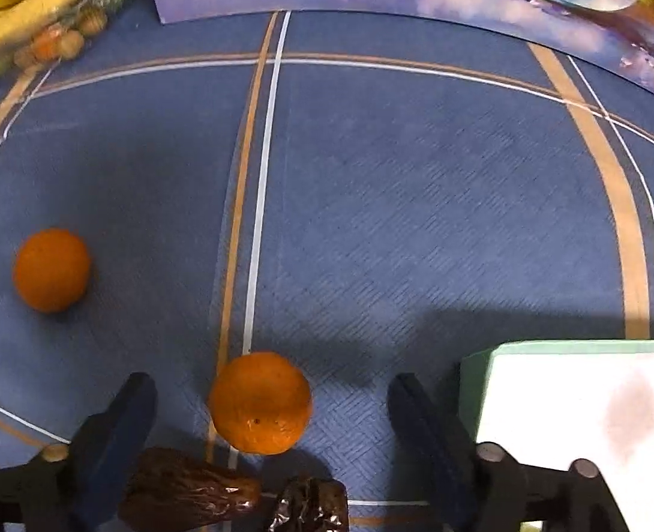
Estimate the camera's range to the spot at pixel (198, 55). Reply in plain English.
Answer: The spot at pixel (198, 55) appears at a camera distance of 20.0 cm.
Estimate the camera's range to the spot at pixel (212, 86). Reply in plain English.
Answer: The spot at pixel (212, 86) appears at a camera distance of 18.7 cm.
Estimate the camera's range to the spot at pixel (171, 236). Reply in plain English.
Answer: The spot at pixel (171, 236) appears at a camera distance of 15.3 cm.
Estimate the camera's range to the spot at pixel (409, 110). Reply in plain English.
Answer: The spot at pixel (409, 110) appears at a camera distance of 18.1 cm.
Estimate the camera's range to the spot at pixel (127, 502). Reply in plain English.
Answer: The spot at pixel (127, 502) appears at a camera distance of 9.1 cm.
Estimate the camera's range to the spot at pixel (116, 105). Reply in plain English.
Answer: The spot at pixel (116, 105) appears at a camera distance of 18.4 cm.
